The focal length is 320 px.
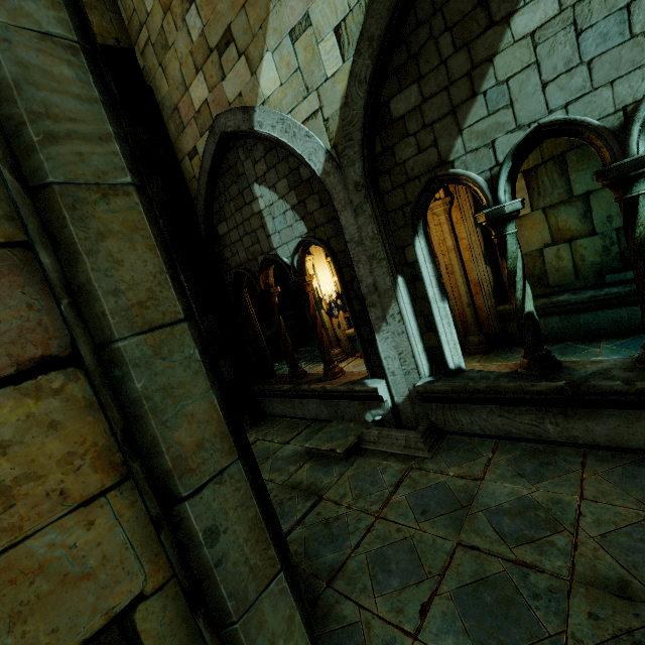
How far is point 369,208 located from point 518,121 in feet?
5.61

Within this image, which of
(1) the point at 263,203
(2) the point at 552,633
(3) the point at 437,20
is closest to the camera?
(2) the point at 552,633

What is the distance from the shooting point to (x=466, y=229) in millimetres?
6426

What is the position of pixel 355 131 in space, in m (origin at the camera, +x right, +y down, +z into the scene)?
(0.40, -2.33, 3.94)

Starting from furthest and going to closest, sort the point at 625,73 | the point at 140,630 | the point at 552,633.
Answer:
the point at 625,73 → the point at 552,633 → the point at 140,630

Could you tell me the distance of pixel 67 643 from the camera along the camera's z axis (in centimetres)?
153

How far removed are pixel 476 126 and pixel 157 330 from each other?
3490 millimetres

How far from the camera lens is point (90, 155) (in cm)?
176

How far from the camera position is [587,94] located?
8.84 ft

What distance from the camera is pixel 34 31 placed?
1657 millimetres

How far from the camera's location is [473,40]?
10.0ft

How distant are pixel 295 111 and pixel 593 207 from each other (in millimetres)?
5258

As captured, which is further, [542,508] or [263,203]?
[263,203]

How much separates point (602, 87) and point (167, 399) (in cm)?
402

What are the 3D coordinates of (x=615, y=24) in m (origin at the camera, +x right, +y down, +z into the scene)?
(2.25, -2.29, 2.48)

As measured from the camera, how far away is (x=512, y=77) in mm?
2955

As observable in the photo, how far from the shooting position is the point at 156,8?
222 inches

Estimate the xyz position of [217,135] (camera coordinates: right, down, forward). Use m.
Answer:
(-1.81, -3.21, 5.53)

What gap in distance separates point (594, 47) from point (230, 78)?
4.67 m

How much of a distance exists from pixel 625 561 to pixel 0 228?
4.25m

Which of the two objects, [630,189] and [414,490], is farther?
[414,490]

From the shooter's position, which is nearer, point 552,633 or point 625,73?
point 552,633

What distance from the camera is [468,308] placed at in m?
6.66
